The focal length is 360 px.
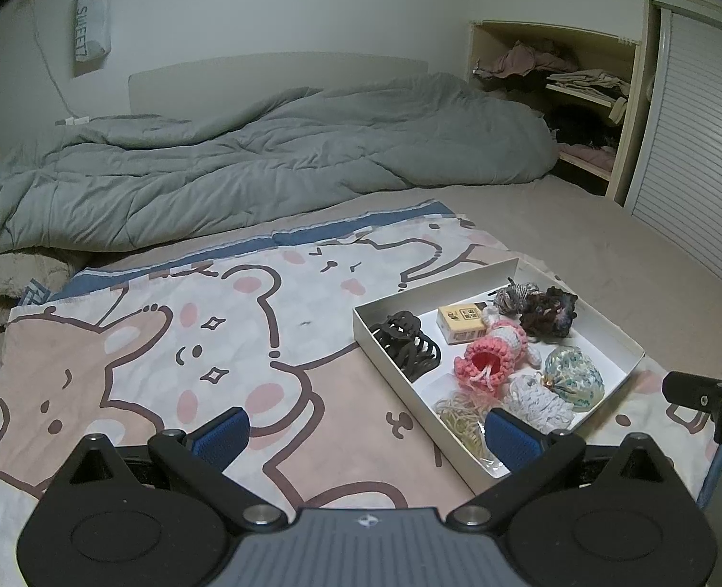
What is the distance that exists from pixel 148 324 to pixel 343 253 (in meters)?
0.36

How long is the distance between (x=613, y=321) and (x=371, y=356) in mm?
463

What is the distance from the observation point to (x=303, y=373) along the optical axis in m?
0.42

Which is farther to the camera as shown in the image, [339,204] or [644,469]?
[339,204]

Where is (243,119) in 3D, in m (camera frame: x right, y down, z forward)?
(-0.366, -0.555, 0.984)

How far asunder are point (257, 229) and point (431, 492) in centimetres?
64.0

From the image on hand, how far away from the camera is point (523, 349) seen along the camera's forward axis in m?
0.41

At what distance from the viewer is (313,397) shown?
0.39m

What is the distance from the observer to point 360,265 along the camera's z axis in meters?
0.61

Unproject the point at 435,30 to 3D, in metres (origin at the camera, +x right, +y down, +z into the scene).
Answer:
(0.316, -1.166, 1.224)

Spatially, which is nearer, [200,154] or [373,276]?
[373,276]

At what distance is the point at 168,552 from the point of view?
41mm

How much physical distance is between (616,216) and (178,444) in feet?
4.01

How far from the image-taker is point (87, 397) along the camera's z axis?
0.36 m

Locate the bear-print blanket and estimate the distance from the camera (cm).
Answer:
(185, 323), 47.9 cm

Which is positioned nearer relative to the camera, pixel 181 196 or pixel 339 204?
pixel 181 196

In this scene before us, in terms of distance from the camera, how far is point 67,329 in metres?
0.44

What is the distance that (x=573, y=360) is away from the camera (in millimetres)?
388
